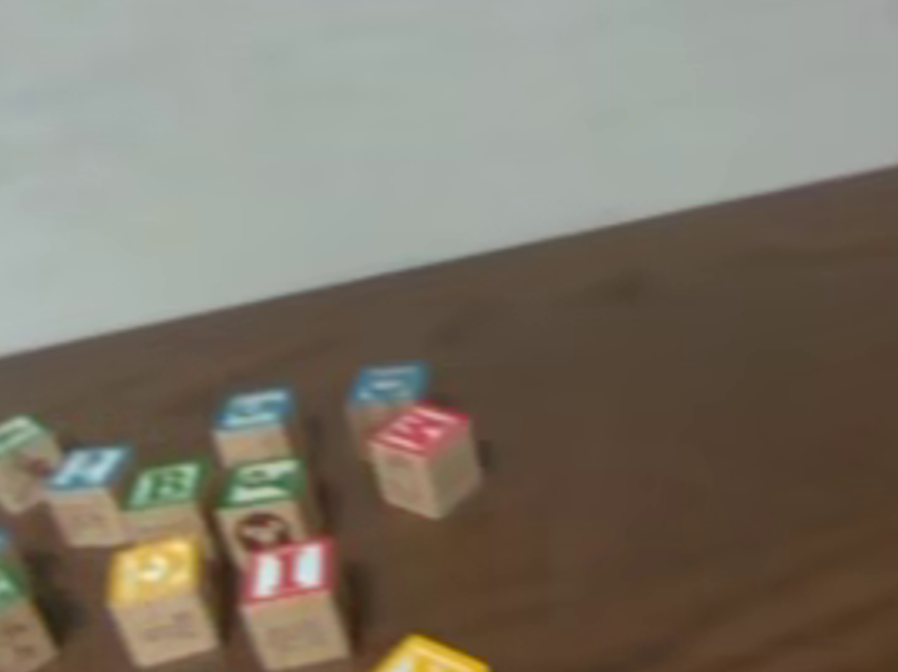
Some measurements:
From this photo, how wide is the pale block at (156, 572), in inches?
roughly 1.3 inches

distance camera the pale block at (156, 572)
In inches, please.
roughly 14.9 inches

